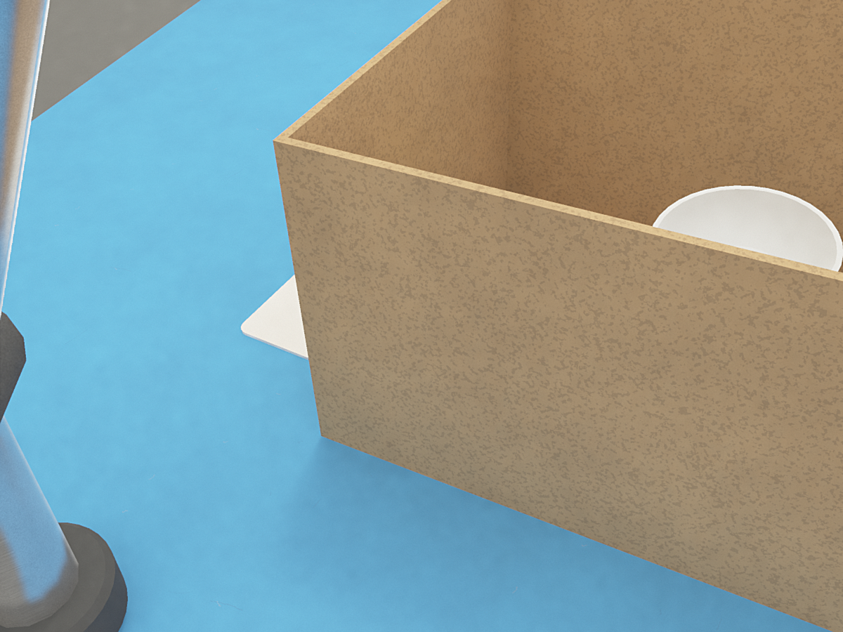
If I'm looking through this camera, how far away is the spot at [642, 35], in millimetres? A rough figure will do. 632 mm
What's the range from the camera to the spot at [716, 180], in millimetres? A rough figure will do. 674 mm
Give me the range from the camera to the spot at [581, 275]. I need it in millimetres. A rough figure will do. 406 mm
